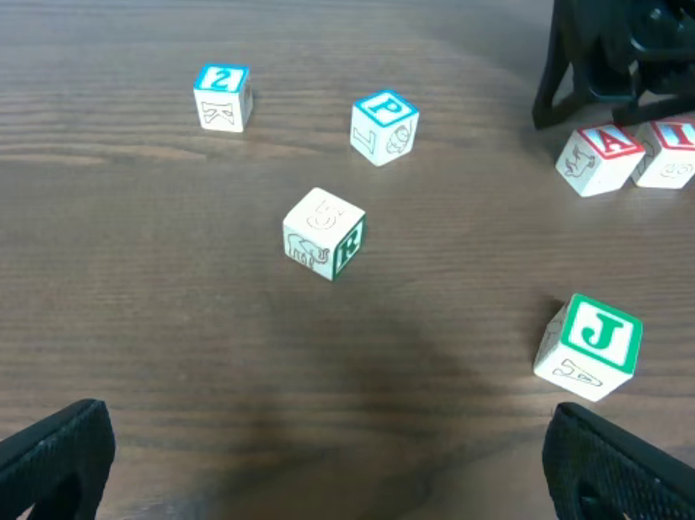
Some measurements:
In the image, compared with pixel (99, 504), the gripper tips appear higher.
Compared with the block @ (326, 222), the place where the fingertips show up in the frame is lower.
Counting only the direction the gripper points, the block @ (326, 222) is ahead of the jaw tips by 14 cm.
